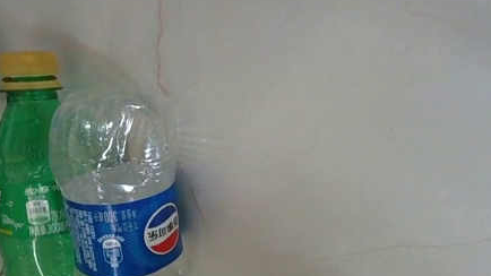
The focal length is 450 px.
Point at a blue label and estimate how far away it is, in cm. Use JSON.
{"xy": [127, 241], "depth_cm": 21.2}
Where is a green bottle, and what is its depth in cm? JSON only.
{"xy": [26, 199], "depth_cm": 23.0}
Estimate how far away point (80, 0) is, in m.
0.249
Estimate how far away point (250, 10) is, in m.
0.204
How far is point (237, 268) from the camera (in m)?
0.248
